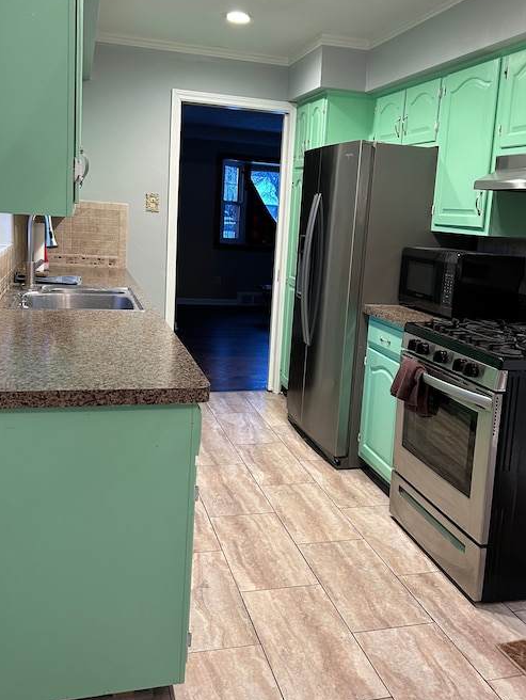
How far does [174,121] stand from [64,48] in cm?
324

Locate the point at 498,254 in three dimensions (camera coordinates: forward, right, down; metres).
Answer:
(3.25, 1.17, -0.47)

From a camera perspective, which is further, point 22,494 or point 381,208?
point 381,208

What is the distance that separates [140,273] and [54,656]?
3.24 m

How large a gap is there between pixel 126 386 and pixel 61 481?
0.27 metres

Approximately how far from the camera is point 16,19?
4.41 ft

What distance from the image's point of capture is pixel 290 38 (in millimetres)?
4070

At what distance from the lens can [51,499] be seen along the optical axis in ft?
5.21

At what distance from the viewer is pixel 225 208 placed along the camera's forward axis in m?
9.12

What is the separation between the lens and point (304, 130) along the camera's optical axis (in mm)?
4568

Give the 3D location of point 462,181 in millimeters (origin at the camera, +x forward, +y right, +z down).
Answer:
(3168, 969, -816)

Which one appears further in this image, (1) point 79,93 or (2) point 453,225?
(2) point 453,225

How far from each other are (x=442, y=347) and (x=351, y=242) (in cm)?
105

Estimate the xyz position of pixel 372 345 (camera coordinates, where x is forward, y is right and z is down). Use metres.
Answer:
(3.43, 0.57, -0.03)

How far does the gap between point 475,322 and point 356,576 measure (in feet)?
3.90

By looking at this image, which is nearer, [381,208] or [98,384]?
[98,384]

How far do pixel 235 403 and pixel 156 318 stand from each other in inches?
88.5

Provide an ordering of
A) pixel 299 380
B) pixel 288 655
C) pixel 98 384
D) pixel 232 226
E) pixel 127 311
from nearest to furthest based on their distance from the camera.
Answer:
pixel 98 384, pixel 288 655, pixel 127 311, pixel 299 380, pixel 232 226

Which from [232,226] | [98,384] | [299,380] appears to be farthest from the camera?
[232,226]

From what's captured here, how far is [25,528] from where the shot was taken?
1584 millimetres

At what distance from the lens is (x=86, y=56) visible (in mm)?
3393

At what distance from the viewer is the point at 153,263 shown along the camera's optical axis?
4.64 metres

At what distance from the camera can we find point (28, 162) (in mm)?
1414
